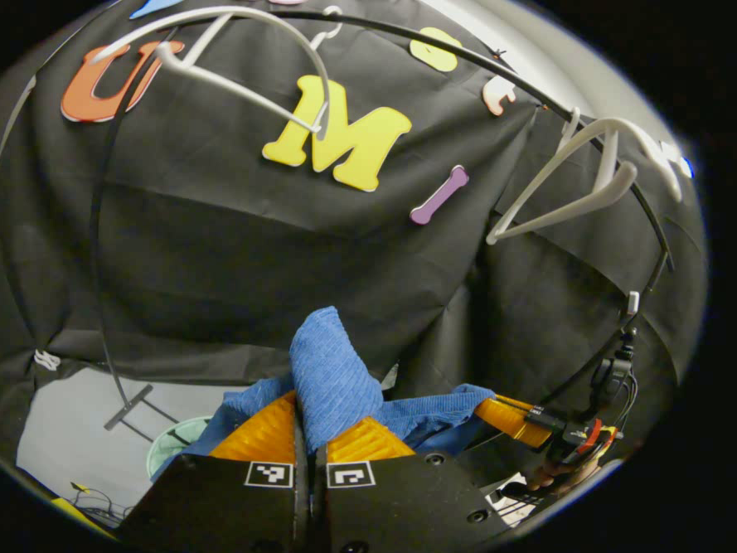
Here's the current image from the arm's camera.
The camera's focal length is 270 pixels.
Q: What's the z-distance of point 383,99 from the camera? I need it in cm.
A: Roughly 54.8 centimetres.
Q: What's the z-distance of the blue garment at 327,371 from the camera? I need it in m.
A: Roughly 0.126 metres.
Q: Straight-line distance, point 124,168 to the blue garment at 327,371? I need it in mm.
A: Roughly 641 millimetres.
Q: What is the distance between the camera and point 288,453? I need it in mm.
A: Roughly 76 millimetres.
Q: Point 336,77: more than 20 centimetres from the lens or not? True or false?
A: True.
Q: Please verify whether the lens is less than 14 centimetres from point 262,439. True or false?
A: True.
